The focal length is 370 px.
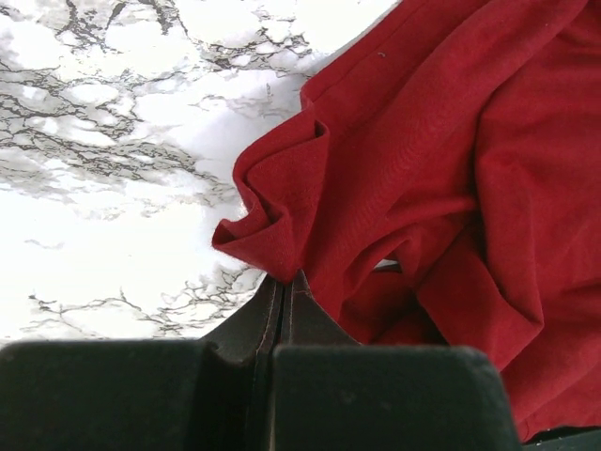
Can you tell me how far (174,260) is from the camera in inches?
9.18

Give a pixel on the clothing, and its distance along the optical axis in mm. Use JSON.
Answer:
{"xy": [451, 169], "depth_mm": 216}

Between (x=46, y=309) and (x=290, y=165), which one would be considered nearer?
(x=290, y=165)

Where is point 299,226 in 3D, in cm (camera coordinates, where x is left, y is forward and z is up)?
(0.2, 15.7, 0.1)

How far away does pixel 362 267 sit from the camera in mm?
200

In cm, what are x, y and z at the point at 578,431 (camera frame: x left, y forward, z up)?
(-30.0, 39.6, -21.9)

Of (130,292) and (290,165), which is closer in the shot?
(290,165)

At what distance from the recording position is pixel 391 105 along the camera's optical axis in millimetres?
177

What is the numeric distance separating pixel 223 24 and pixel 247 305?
0.15m

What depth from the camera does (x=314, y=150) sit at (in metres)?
0.16

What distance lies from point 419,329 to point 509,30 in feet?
0.56

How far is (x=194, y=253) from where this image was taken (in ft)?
0.77

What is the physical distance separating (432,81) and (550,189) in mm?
120

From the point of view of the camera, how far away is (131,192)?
211mm

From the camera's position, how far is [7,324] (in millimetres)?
232

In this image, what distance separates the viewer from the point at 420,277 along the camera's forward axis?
0.23 meters

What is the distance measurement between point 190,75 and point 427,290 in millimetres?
183

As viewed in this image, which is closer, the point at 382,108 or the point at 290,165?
the point at 290,165
